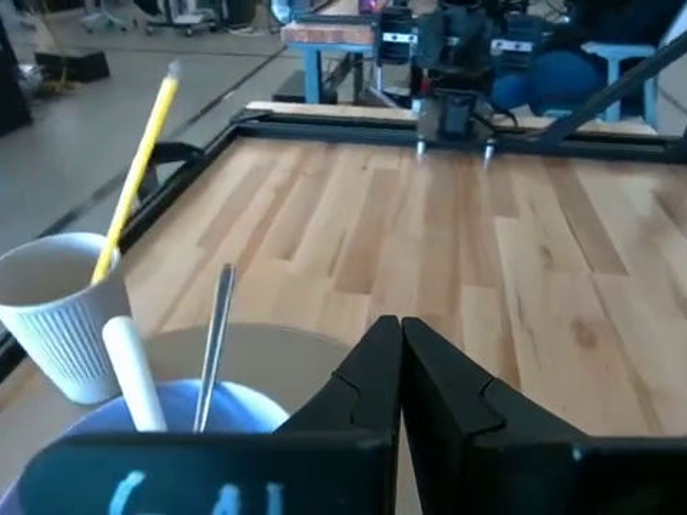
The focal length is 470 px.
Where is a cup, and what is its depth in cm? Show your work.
Location: (53, 309)
Edge pixels: (28, 352), (119, 272)
Size in the image = sqrt((119 - 28)^2 + (352 - 272)^2) = 121 px
Physical size: about 7.8 cm
Distance = focal length * physical size / size in the image = 470 * 7.8 / 121 = 30.3 cm
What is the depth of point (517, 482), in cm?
4.7
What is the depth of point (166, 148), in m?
0.660
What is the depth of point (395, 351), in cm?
8.6
